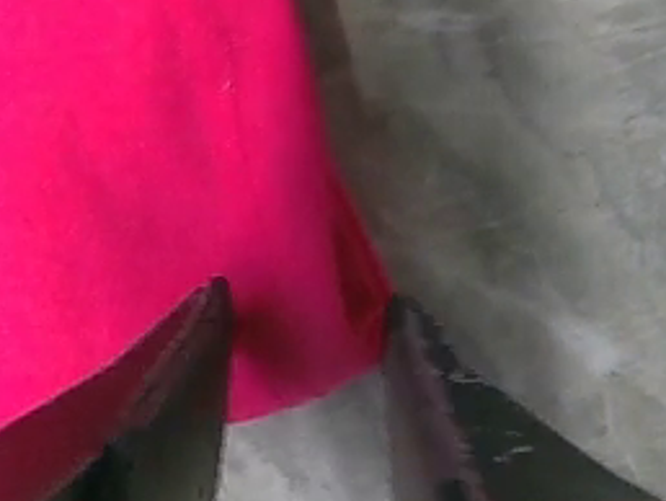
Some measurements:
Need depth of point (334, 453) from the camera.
The depth is 162 millimetres.
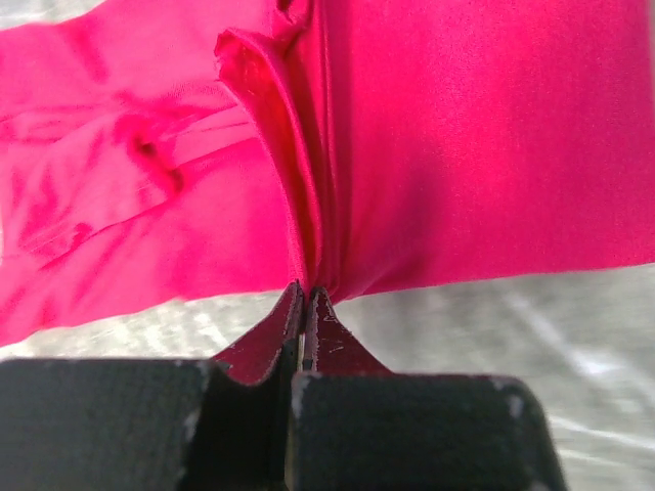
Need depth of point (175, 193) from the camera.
The depth is 237 millimetres.
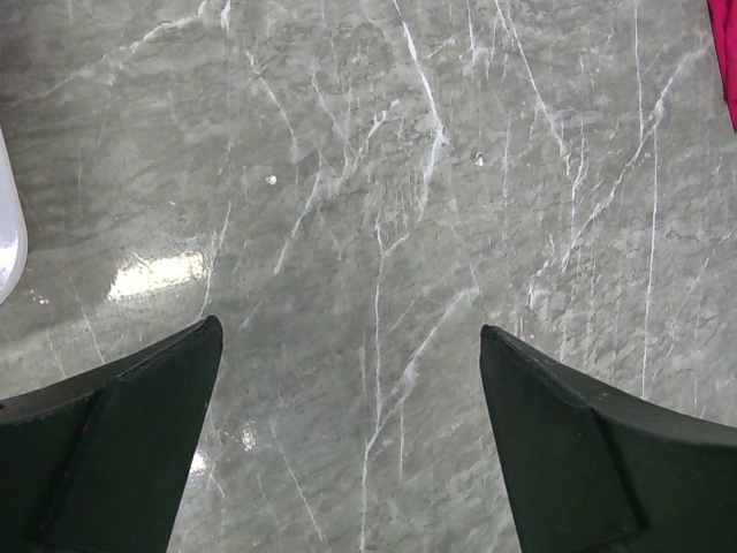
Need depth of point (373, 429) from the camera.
The depth is 344 millimetres.
